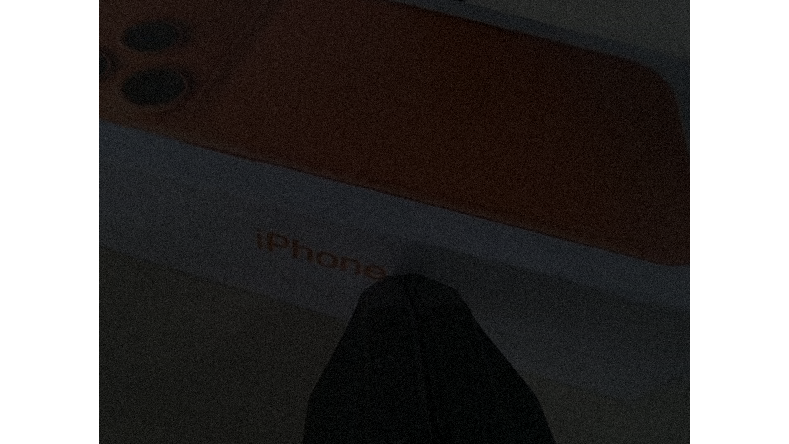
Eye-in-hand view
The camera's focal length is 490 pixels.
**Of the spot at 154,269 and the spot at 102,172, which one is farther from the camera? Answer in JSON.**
{"result": "spot at 154,269"}

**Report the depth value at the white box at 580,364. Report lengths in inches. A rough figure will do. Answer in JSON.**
{"result_in": 5}

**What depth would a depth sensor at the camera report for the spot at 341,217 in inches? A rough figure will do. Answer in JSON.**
{"result_in": 4}

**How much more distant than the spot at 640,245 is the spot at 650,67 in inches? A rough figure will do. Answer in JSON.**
{"result_in": 2}

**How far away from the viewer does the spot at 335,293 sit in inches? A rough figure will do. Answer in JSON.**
{"result_in": 4}

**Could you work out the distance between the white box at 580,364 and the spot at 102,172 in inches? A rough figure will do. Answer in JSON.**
{"result_in": 4}

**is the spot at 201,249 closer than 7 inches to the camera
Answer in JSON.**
{"result": true}

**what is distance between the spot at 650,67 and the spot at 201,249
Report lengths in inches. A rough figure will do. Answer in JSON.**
{"result_in": 5}

